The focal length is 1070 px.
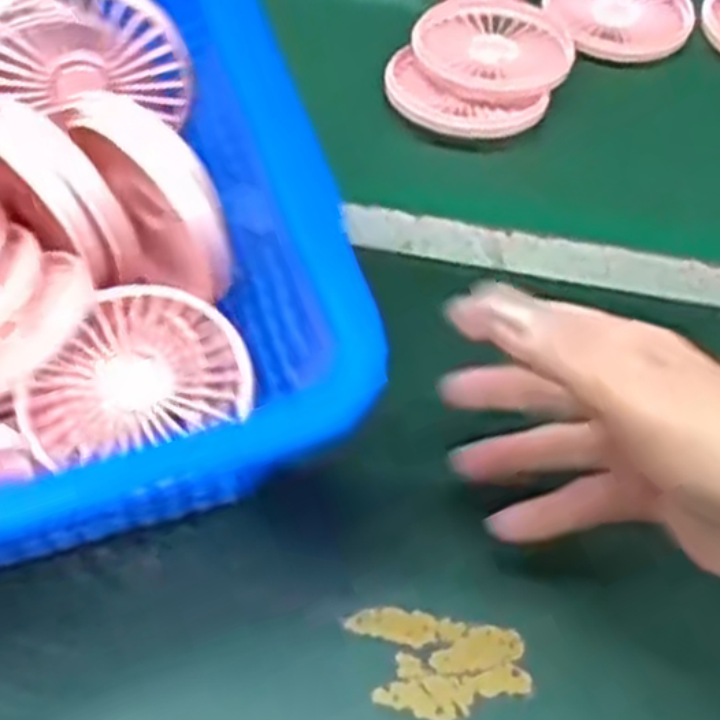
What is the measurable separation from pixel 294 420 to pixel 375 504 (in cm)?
8.1

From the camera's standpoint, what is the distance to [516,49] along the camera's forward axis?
1.956ft

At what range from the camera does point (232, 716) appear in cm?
38.3

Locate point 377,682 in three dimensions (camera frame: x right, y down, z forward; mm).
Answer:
(6, 119, 390)

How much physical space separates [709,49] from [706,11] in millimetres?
28

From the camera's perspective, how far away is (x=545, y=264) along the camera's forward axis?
516 millimetres

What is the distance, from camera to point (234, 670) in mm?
394

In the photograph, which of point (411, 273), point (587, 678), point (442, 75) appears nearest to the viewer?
point (587, 678)

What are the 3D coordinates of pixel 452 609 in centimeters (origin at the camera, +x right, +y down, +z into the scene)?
(3.5, 9.6, 40.6)

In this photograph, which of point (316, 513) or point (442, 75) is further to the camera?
point (442, 75)

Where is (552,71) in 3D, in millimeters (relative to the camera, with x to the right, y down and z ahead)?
(105, -157, 588)

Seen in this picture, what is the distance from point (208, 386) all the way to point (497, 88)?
0.260 m

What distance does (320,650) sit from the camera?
39.9 centimetres

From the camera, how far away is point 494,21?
24.09 inches

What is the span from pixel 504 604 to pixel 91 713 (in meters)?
0.158

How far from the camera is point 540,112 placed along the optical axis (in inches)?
22.70

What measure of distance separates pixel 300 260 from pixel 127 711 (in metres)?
0.174

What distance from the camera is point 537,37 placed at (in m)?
0.603

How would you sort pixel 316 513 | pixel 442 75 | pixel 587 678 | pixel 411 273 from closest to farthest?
pixel 587 678 < pixel 316 513 < pixel 411 273 < pixel 442 75

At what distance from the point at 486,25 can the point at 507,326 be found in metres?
0.338

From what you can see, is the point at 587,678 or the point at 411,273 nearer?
the point at 587,678

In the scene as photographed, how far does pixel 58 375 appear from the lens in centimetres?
41.6
